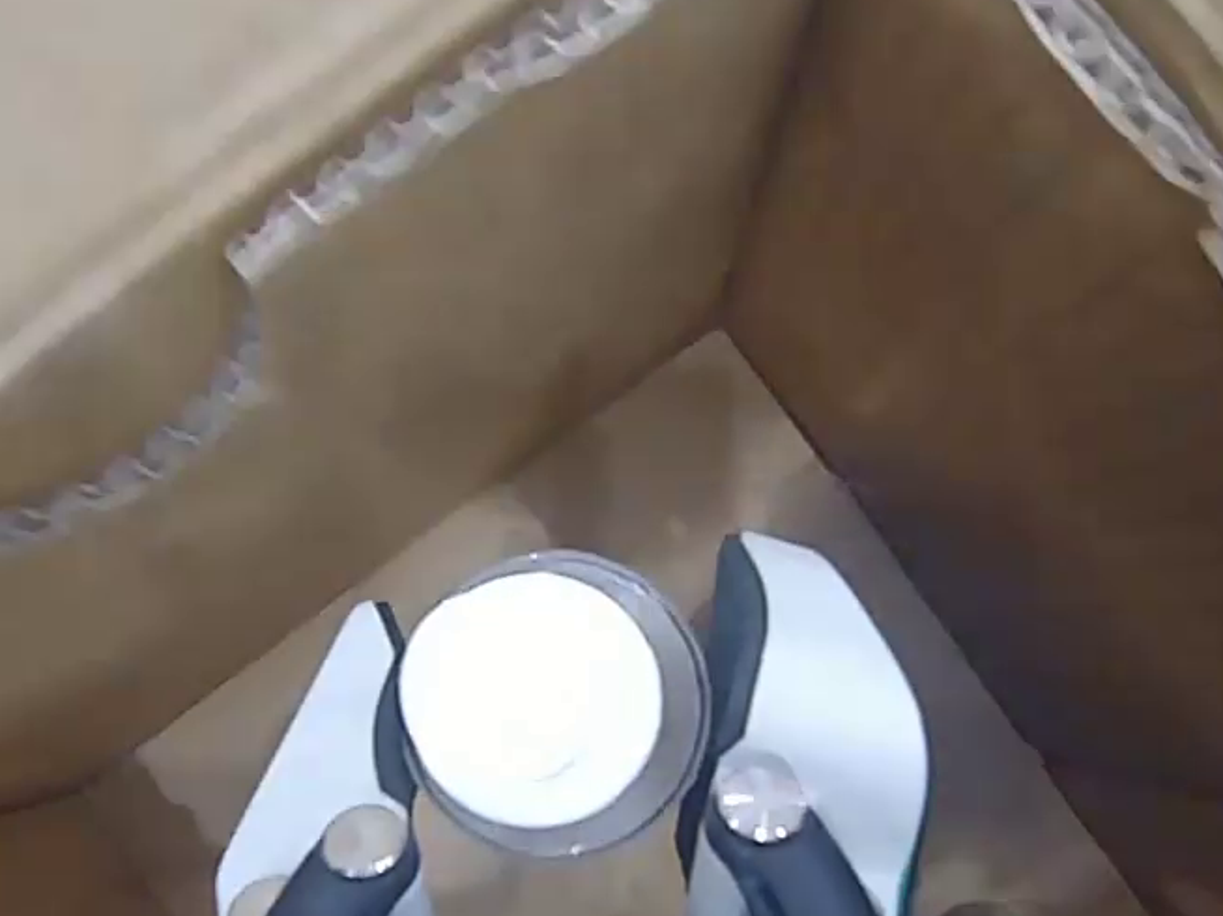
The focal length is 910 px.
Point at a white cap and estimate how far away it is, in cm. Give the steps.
Location: (532, 683)
Opposite edges: (486, 582), (582, 822)
Span in the image = sqrt((582 - 486)**2 + (822 - 582)**2) = 258 px
True span ~ 2.7 cm
Depth = focal length * true span / span in the image = 910 * 2.7 / 258 = 9.5 cm
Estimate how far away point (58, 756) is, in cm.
19.7
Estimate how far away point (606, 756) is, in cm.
9.4
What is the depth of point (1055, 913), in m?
0.232
